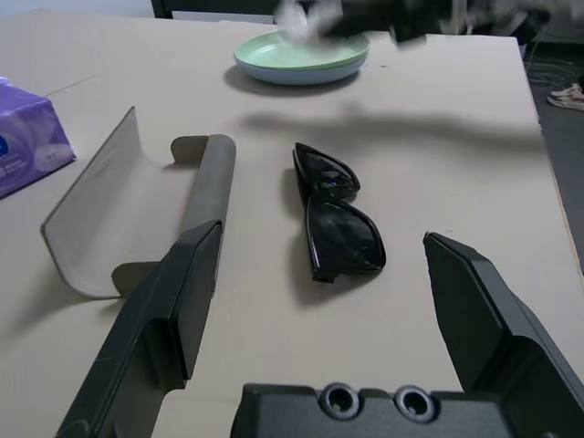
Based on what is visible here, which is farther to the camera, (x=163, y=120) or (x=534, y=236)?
(x=163, y=120)

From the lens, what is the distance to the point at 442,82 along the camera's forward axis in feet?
1.555

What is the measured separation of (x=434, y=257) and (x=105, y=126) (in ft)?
1.304

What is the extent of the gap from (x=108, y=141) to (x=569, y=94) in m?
2.565

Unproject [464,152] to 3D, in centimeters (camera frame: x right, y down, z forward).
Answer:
(16.4, -6.4, 33.9)

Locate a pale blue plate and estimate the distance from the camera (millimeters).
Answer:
(301, 72), 444 millimeters

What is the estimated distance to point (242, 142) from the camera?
1.199ft

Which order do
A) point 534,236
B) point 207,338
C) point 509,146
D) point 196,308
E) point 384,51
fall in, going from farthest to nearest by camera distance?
point 384,51 → point 509,146 → point 534,236 → point 207,338 → point 196,308

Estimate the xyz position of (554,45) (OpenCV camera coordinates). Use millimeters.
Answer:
(1810, -1211, 2459)

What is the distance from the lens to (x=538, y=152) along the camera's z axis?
1.095 ft

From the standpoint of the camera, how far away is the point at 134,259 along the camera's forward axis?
242mm

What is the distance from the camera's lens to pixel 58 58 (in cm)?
59.4

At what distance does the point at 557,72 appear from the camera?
2420 mm

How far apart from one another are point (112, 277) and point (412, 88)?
417 mm

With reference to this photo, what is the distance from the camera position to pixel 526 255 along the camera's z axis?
9.40 inches

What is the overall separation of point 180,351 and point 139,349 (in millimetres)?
12

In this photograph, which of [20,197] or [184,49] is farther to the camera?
[184,49]

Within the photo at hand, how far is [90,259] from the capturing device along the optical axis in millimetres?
233
